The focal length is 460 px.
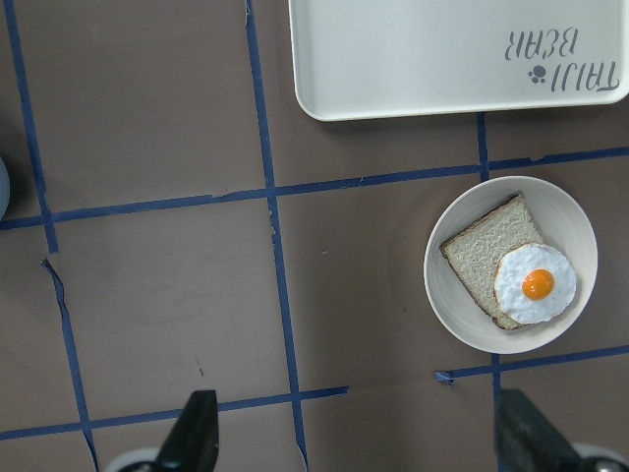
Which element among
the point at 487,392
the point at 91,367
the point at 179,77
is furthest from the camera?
the point at 487,392

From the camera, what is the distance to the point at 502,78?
0.503 meters

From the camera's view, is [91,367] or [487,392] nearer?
[91,367]

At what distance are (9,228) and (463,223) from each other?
1.629ft

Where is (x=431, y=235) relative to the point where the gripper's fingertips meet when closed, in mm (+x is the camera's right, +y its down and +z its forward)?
(110, -60, 328)

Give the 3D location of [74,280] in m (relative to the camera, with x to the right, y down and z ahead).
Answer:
(-0.267, 0.047, 0.500)

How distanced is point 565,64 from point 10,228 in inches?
24.96

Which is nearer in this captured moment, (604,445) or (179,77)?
(179,77)

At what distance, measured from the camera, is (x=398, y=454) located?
1.805 feet

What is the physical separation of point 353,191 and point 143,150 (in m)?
0.231

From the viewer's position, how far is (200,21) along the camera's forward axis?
1.565ft

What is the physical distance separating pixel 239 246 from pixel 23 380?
0.286 metres

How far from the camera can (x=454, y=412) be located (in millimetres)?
548

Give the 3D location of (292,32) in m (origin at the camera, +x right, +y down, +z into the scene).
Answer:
(-0.026, -0.213, 0.473)

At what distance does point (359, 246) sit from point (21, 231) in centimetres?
36.8

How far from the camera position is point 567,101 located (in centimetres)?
50.9

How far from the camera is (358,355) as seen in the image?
20.93 inches

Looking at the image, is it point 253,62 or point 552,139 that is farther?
point 552,139

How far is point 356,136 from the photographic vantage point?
50.2 centimetres

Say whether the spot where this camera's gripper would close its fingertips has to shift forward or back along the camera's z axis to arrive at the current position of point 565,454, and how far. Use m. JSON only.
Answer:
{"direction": "back", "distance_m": 0.050}

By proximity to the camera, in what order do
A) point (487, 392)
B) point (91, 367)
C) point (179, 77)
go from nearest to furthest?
1. point (179, 77)
2. point (91, 367)
3. point (487, 392)

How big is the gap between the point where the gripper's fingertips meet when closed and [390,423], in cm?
42.5

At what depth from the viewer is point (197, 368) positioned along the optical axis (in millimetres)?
521

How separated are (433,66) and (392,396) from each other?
0.380 meters

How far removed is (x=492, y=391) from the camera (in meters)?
0.549

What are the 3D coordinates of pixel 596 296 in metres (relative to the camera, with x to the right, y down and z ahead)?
(0.333, 0.070, 0.544)

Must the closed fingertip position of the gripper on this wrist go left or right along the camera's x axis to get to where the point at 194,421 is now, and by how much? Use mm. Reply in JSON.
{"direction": "left", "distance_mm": 46}
